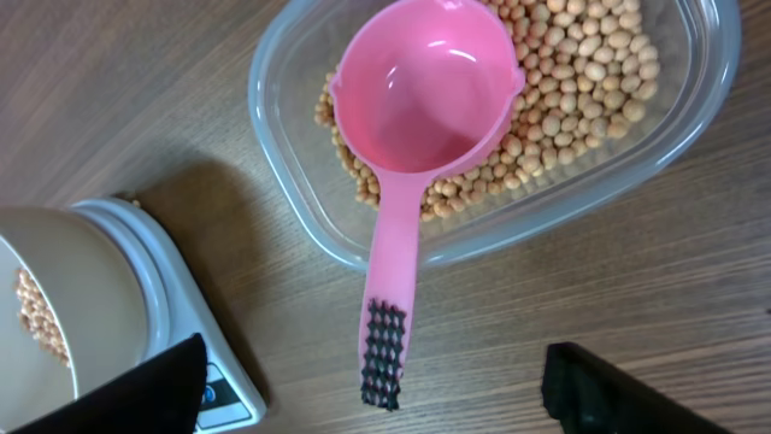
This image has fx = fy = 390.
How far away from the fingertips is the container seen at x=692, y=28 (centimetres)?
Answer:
approx 12.7 cm
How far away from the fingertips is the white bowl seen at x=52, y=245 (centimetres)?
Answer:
approx 23.4 cm
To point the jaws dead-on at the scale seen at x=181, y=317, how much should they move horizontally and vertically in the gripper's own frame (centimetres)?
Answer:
15.1 cm to the left; 11.8 cm down
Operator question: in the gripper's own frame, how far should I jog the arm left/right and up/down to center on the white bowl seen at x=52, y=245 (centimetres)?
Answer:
19.4 cm to the left; 3.8 cm down
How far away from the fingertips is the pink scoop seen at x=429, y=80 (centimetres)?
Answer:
approx 12.5 cm
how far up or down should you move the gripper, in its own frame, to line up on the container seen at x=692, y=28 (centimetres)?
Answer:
7.4 cm up
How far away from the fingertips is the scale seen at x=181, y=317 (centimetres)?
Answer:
approx 24.9 cm
